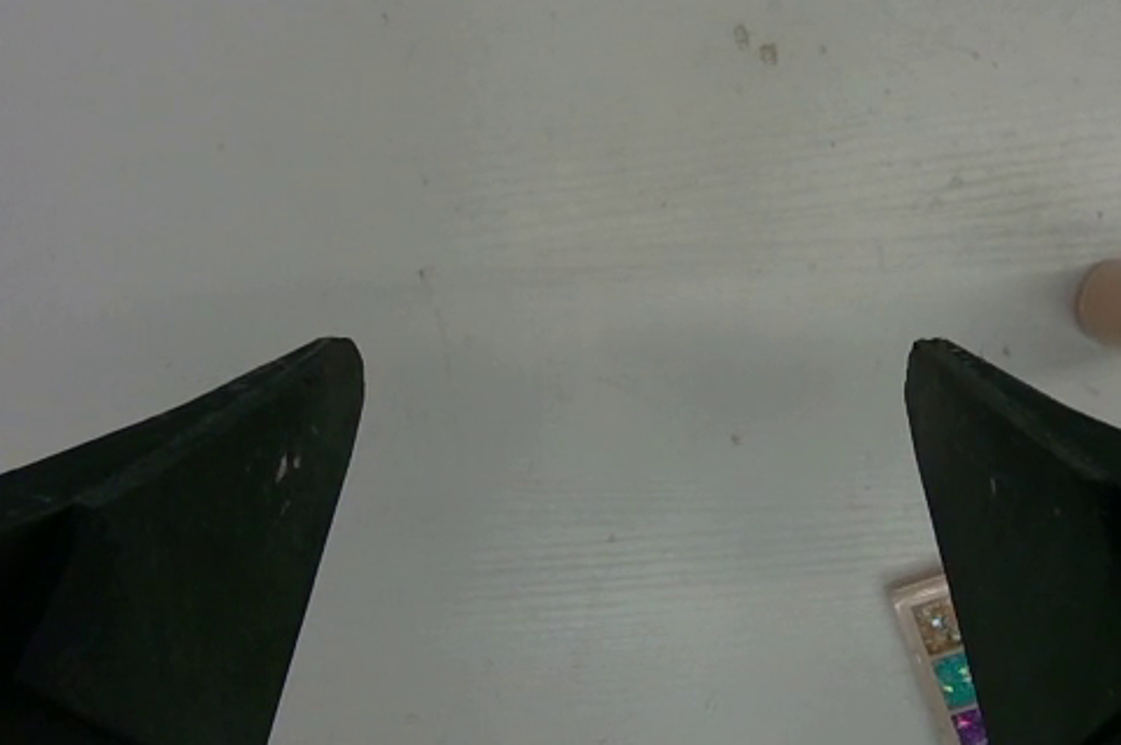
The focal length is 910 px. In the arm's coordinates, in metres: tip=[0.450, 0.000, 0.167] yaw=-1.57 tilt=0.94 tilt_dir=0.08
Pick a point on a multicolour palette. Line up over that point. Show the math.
Multicolour palette: pixel (921, 604)
Going straight down, the gripper lands at: (700, 326)
Offset right in the image ≈ 0.073 m
Offset up in the image ≈ -0.094 m
Image right, in the arm's axes = (cos(yaw), sin(yaw)) = (cos(-1.57), sin(-1.57)) = (0.001, -1.000)
Image up, in the arm's axes = (-sin(yaw), cos(yaw)) = (1.000, 0.001)
Move = offset right * image right + offset up * image up = 0.073 * (0.001, -1.000) + (-0.094) * (1.000, 0.001) = (-0.094, -0.073) m
Goal = tip + move = (0.450, 0.000) + (-0.094, -0.073) = (0.356, -0.073) m
Distance to move = sqrt((-0.094)^2 + (-0.073)^2) = 0.119 m
Lined up already (within 0.02 m)? 0.119 >= 0.02, so no
